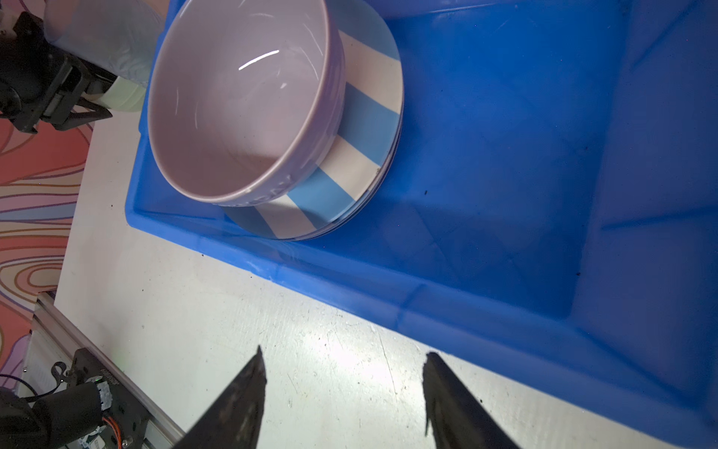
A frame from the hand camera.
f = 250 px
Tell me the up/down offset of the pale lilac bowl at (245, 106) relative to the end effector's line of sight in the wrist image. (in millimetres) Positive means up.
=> 73
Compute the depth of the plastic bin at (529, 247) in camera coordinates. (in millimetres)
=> 176
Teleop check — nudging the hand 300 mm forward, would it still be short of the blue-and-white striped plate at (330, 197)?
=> no
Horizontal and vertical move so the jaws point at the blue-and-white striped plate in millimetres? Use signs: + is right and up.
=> (-9, 16)
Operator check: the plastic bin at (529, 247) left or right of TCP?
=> right
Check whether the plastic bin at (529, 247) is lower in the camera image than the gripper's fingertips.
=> no
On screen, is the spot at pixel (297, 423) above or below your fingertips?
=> below
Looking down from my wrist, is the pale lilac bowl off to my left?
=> yes
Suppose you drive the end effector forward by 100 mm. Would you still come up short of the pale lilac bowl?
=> yes
